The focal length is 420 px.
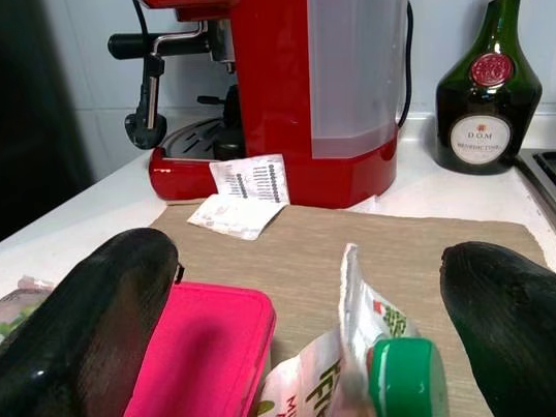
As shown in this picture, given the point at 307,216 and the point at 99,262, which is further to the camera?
the point at 307,216

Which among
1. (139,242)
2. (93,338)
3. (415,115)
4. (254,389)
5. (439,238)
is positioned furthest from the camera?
(415,115)

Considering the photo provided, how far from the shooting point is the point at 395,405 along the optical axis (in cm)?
9.4

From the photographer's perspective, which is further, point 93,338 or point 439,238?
point 439,238

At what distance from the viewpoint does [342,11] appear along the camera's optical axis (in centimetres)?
32.0

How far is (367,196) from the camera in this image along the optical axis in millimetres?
398

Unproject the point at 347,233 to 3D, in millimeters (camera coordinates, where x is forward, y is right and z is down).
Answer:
(352, 58, 21)

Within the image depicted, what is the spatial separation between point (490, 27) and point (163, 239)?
428 millimetres

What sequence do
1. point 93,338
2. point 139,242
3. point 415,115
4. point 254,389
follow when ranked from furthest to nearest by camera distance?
point 415,115
point 254,389
point 139,242
point 93,338

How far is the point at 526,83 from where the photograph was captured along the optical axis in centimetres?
40.1

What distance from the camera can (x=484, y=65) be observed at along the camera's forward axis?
1.342ft

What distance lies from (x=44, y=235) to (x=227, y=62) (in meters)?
0.245

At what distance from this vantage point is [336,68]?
33.9cm

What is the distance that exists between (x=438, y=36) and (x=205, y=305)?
1.461ft

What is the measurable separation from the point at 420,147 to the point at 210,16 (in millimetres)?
292

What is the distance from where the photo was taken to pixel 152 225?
1.277ft

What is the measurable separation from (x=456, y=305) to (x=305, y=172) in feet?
0.956

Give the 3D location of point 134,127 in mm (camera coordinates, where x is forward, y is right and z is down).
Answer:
(466, -159, -89)

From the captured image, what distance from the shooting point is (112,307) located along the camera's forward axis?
0.067 metres

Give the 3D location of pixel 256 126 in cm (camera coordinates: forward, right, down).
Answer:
(37.9, -1.9, -7.3)

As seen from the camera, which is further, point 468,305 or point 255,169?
point 255,169

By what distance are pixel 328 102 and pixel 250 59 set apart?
0.074 metres

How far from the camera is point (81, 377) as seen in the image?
58 millimetres
